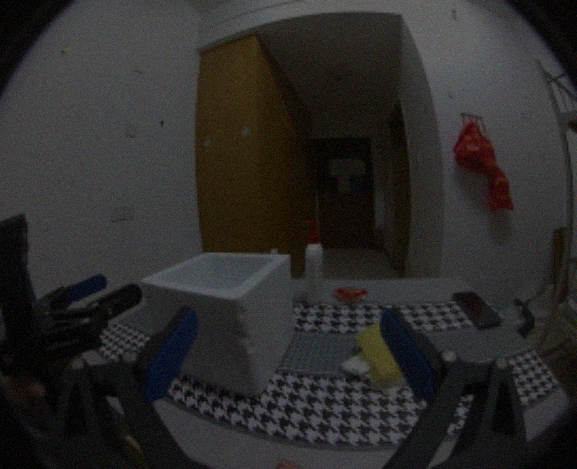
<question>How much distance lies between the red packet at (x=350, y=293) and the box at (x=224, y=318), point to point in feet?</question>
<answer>1.2 ft</answer>
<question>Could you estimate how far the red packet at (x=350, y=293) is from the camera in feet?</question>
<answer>1.7 ft</answer>
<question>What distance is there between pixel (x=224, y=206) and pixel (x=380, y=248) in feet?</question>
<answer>9.5 ft</answer>
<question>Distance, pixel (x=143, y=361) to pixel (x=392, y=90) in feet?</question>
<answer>9.6 ft</answer>
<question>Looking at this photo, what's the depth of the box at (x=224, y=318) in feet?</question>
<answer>0.7 ft</answer>
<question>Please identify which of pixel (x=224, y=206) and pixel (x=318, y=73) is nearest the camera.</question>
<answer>pixel (x=224, y=206)</answer>
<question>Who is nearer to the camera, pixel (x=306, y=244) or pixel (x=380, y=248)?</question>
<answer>pixel (x=306, y=244)</answer>
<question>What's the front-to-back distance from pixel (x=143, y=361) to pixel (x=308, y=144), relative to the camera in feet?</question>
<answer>10.4 ft</answer>
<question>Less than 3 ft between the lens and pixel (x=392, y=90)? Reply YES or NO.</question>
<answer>NO</answer>
